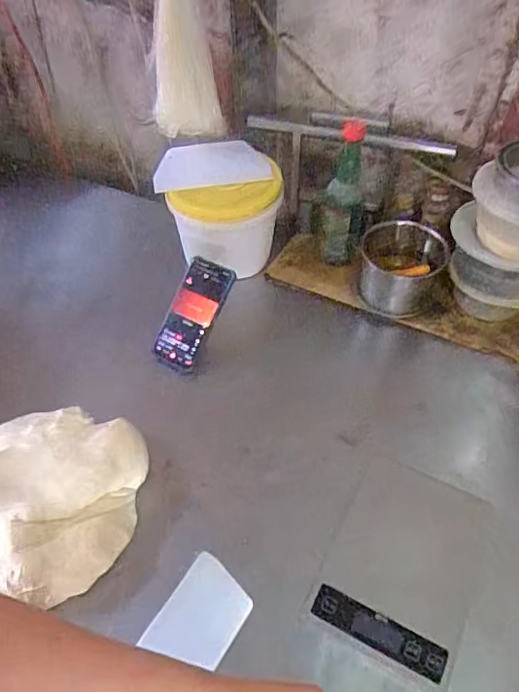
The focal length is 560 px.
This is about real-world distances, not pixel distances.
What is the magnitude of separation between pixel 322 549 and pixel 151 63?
0.79 metres

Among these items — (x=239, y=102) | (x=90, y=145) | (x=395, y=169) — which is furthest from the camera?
(x=90, y=145)

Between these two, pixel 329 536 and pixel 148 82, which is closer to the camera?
pixel 329 536

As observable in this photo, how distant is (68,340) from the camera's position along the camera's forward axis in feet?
3.13

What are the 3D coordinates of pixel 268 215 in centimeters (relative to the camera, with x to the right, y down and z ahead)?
(1.5, -21.8, 92.8)

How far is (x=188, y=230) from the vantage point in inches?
35.21

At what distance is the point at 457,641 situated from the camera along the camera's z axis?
0.60m

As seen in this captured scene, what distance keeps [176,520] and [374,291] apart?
48.7 cm

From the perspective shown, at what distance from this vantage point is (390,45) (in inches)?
34.73

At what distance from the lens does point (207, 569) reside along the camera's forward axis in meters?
0.65

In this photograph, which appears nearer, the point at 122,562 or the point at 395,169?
the point at 122,562

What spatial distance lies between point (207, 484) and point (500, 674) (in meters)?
0.39

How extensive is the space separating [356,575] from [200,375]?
377 mm

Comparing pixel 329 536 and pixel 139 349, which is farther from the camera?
pixel 139 349

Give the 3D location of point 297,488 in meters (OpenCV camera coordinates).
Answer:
(0.050, 0.185, 0.723)

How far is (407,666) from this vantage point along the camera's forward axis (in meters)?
0.58

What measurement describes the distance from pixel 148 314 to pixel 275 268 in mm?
246

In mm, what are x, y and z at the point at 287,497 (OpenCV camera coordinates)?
(35, 193, 711)

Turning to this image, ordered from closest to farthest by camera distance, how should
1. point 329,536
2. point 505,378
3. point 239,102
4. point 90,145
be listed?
point 329,536
point 505,378
point 239,102
point 90,145

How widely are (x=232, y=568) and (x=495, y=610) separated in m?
0.30

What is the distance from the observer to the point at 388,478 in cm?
72.4

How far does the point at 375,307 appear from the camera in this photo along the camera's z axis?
36.60 inches

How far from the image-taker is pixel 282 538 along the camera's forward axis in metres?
0.67
